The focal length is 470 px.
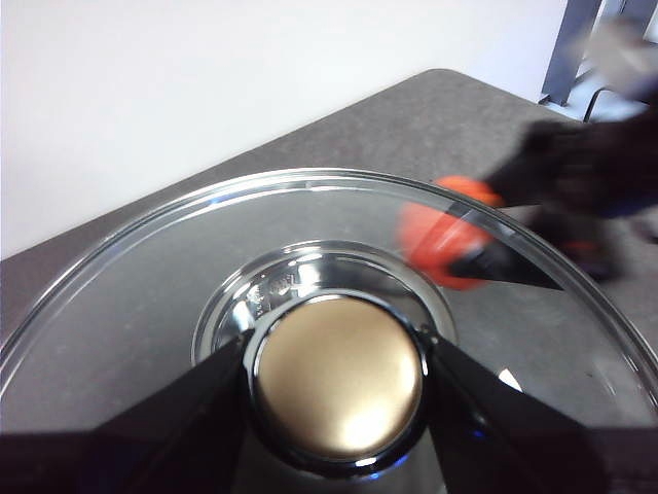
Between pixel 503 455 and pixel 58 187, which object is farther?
pixel 58 187

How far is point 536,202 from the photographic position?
11.44 inches

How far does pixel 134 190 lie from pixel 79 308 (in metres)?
0.626

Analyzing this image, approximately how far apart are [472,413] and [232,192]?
18.0 centimetres

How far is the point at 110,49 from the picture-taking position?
638 millimetres

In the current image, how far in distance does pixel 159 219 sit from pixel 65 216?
60.4 centimetres

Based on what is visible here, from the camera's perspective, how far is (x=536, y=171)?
286mm

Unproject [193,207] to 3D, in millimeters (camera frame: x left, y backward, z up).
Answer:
(71, -233, 20)

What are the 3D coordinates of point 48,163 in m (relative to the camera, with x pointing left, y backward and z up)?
(0.407, -0.665, 0.120)

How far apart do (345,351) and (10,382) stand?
6.10 inches

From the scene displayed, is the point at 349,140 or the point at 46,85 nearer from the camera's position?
the point at 46,85

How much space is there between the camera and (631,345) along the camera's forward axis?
6.99 inches

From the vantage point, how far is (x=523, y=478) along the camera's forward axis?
0.235 feet

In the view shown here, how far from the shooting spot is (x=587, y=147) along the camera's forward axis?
10.68 inches

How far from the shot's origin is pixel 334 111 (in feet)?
3.285

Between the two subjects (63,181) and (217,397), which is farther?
(63,181)

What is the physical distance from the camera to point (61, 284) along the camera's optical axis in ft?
0.655

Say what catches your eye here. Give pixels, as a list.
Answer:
- glass lid (145, 298)
- pumpkin (437, 237)
